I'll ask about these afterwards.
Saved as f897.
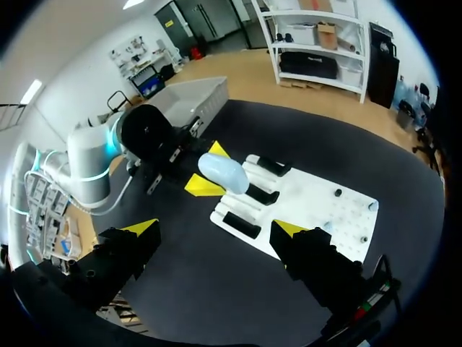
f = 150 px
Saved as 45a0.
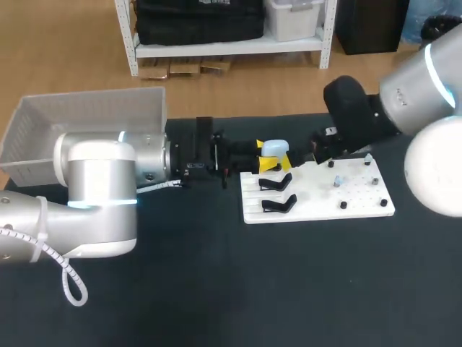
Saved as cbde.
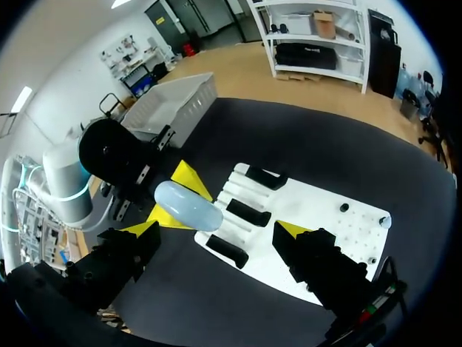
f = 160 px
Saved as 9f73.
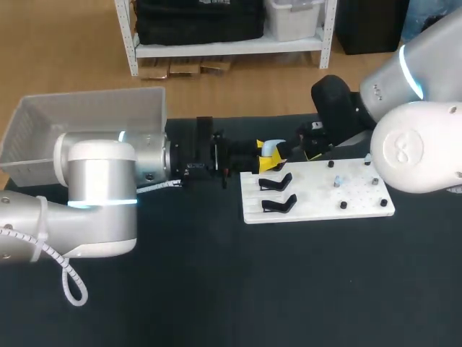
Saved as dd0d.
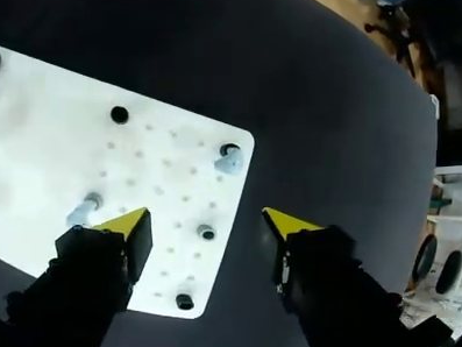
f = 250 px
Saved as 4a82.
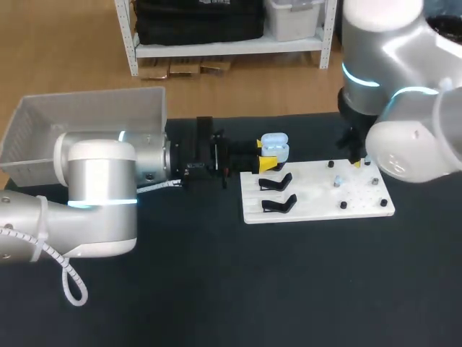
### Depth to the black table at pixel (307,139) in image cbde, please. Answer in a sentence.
The black table at pixel (307,139) in image cbde lies at roughly 266 millimetres from the camera.

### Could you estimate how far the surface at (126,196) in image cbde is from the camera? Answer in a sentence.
Looking through the camera, the surface at (126,196) in image cbde is about 152 millimetres away.

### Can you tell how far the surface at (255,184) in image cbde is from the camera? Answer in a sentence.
The surface at (255,184) in image cbde lies at roughly 254 millimetres from the camera.

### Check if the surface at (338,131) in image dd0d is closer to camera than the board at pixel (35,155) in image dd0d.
No.

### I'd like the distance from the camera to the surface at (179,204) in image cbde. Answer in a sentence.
As far as I can tell, the surface at (179,204) in image cbde is 100 millimetres from the camera.

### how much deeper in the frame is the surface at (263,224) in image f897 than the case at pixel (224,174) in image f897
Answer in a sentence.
Seen from the camera, the surface at (263,224) in image f897 lies further off than the case at pixel (224,174) in image f897 by about 100 millimetres.

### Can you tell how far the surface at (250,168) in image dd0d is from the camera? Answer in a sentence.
Measured from the camera, the surface at (250,168) in image dd0d is 194 millimetres away.

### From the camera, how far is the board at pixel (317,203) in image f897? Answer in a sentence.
The distance from the camera to the board at pixel (317,203) in image f897 comes out to 217 millimetres.

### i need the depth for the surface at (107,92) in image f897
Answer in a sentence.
In camera coordinates, the surface at (107,92) in image f897 has a depth of 2504 millimetres.

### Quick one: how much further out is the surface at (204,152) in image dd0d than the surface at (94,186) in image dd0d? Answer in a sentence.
The depth offset of the surface at (204,152) in image dd0d relative to the surface at (94,186) in image dd0d is 26 millimetres.

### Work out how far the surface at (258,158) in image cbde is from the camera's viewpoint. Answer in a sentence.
Along the camera's viewing axis, the surface at (258,158) in image cbde is 283 millimetres out.

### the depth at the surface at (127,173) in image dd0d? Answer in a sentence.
The photo places the surface at (127,173) in image dd0d at a depth of 157 millimetres.

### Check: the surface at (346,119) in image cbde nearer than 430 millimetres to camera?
Yes.

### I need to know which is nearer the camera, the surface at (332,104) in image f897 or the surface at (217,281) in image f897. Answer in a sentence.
Between the surface at (217,281) in image f897 and the surface at (332,104) in image f897, the nearer to the camera turns out to be the surface at (217,281) in image f897.

